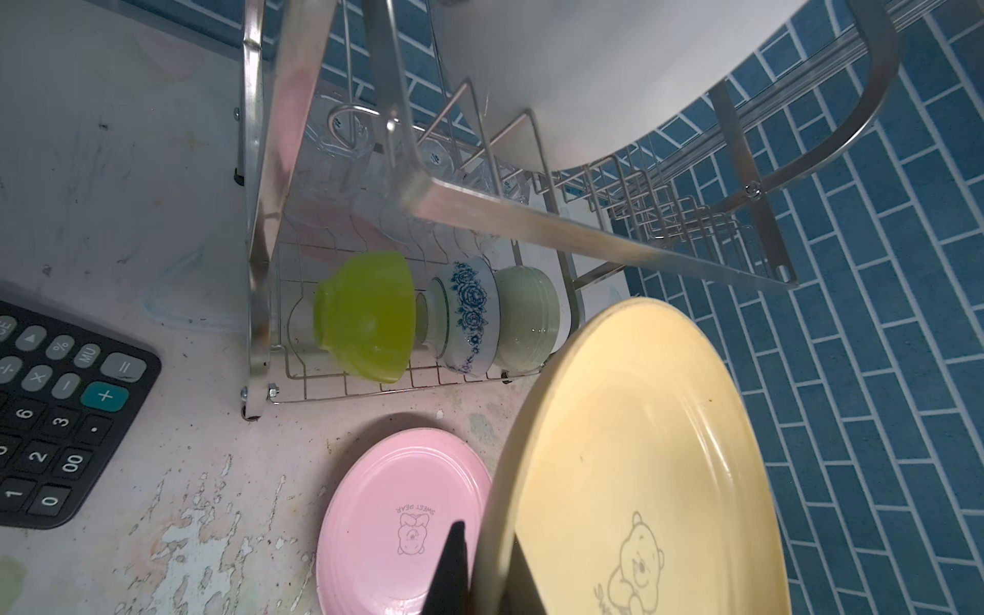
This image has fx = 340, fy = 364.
In the photo, the calculator is found to the left of the gripper.
The gripper's remaining advance to be level with the calculator is 15 cm.
